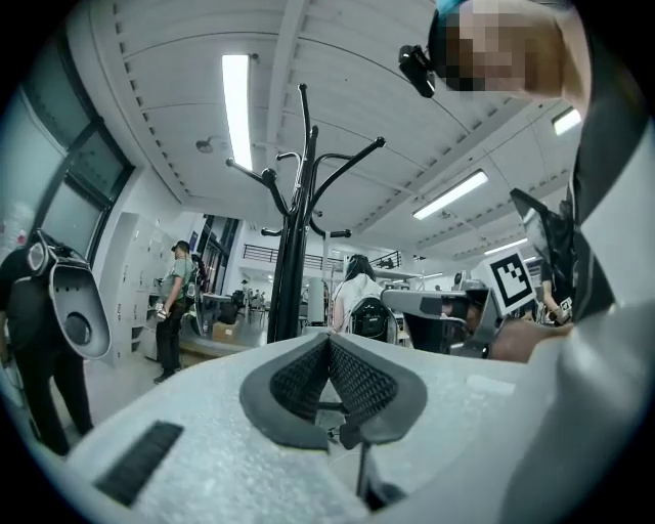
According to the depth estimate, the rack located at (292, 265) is 1.0 feet from the camera.
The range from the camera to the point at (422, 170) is 5.7 feet.
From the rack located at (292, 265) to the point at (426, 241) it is 14.0 feet.
